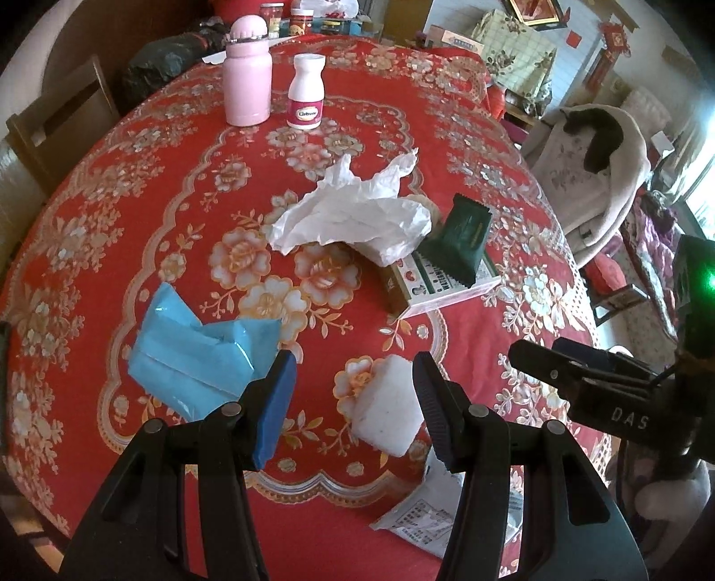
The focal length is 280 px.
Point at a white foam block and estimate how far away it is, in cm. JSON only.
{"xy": [388, 418], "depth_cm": 15.2}
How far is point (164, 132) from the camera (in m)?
0.299
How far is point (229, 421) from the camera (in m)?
0.070
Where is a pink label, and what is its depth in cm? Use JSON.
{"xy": [301, 114], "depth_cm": 30.8}
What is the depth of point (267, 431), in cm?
7.5
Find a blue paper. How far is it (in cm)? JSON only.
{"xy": [195, 366], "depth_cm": 15.0}
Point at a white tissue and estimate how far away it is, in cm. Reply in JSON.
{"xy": [363, 214], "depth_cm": 20.1}
